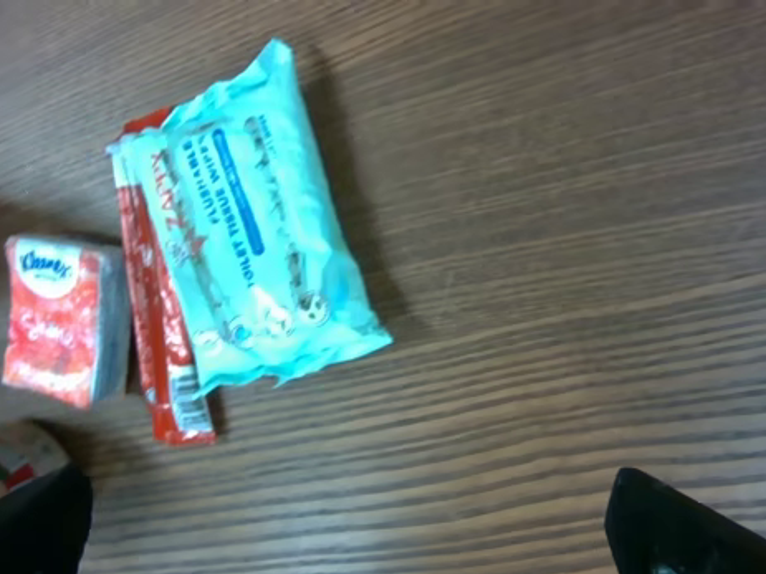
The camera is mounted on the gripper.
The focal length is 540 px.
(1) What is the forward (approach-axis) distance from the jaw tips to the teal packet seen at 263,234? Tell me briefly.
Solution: About 125 millimeters.
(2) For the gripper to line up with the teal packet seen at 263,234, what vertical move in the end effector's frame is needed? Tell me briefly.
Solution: 7 millimeters up in the wrist view.
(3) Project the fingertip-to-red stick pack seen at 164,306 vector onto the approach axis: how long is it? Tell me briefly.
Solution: About 140 millimeters along the axis.
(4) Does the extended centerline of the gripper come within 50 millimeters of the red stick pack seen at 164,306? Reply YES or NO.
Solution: NO.
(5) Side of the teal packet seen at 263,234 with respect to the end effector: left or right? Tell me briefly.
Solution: Left!
